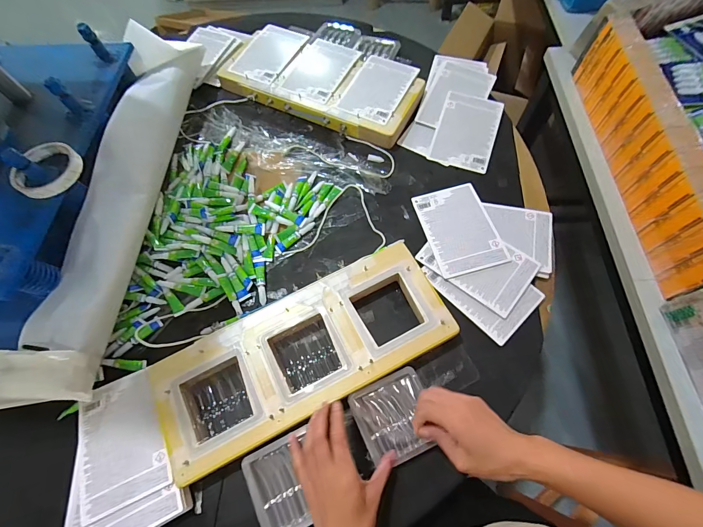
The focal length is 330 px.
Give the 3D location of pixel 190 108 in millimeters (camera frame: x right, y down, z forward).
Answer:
(-352, -339, 720)

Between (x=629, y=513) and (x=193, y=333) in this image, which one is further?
(x=193, y=333)

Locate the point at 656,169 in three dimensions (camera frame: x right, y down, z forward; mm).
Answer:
(475, -148, 515)

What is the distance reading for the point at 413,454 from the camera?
0.440 metres

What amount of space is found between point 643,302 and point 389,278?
39.3 cm

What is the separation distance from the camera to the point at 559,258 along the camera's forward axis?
127.9cm

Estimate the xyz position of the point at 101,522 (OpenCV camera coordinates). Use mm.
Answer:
(-312, 324, 411)

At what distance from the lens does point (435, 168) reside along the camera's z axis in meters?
0.636

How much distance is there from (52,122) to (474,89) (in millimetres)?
770

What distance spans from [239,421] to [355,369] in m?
0.173

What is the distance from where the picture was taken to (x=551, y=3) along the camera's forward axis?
851mm

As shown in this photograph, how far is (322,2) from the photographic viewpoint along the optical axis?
7.169ft

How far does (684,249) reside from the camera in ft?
1.554

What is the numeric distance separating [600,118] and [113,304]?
0.915 metres

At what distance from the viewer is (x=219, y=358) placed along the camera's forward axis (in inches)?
18.89

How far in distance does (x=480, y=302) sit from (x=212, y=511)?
18.84 inches

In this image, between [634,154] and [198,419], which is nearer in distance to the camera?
[198,419]

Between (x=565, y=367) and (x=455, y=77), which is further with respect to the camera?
(x=565, y=367)

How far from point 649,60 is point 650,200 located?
0.246 metres

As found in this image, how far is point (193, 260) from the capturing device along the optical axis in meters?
0.564

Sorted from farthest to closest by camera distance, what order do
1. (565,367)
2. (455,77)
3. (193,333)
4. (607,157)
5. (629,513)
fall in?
(565,367) > (455,77) > (607,157) > (193,333) > (629,513)

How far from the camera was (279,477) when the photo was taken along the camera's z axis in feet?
1.420

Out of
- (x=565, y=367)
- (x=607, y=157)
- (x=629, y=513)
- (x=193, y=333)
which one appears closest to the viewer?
(x=629, y=513)
